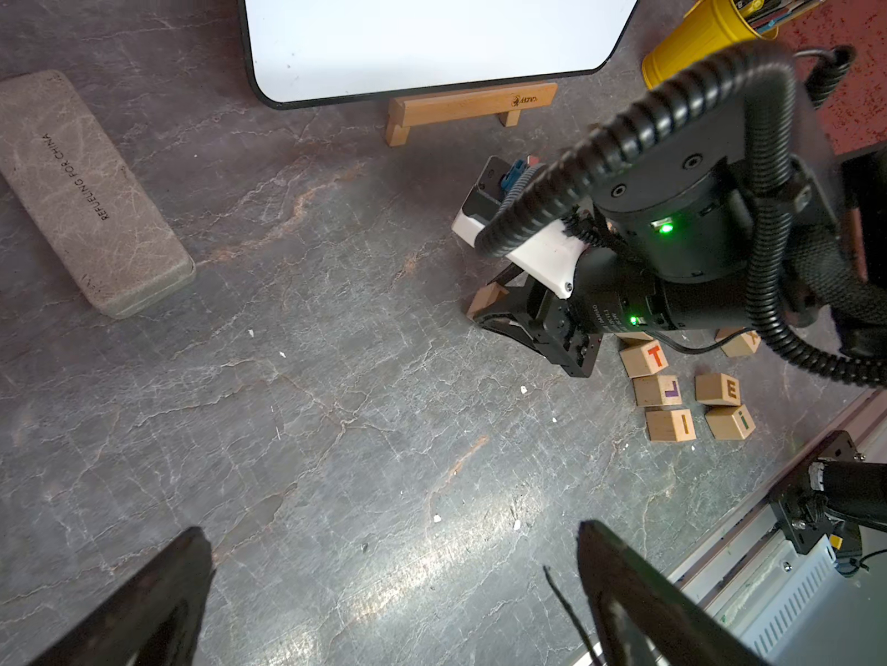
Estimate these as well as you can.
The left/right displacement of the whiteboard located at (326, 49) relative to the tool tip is 0.05 m to the left.
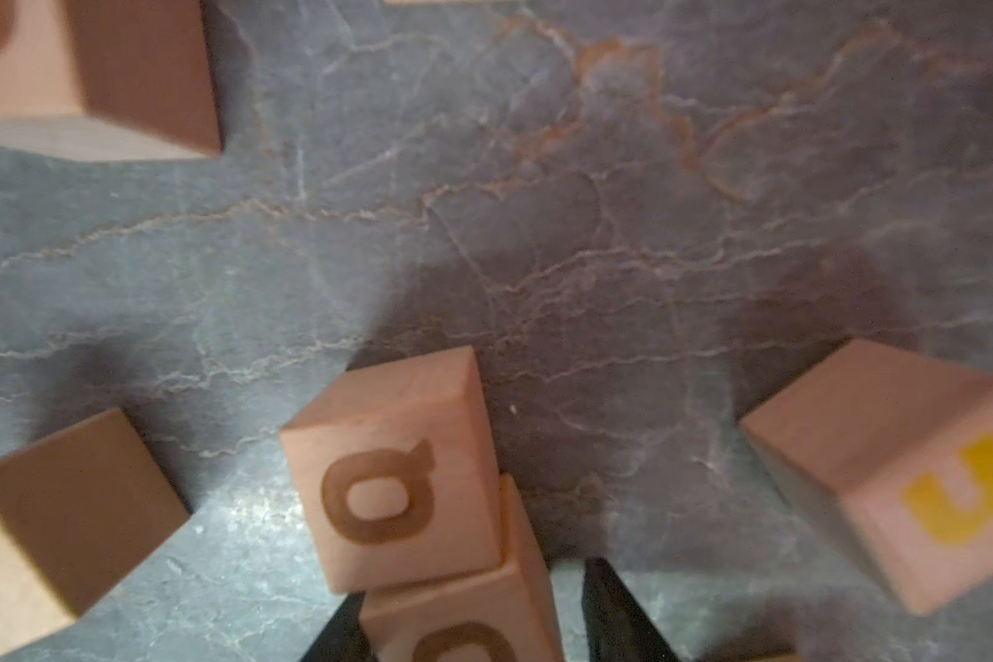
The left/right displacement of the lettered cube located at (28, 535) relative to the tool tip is 0.08 m to the left.
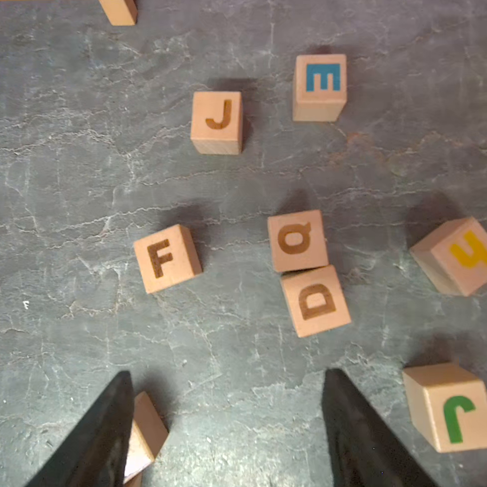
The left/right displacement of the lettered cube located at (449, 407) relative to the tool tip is 0.11 m to the right.
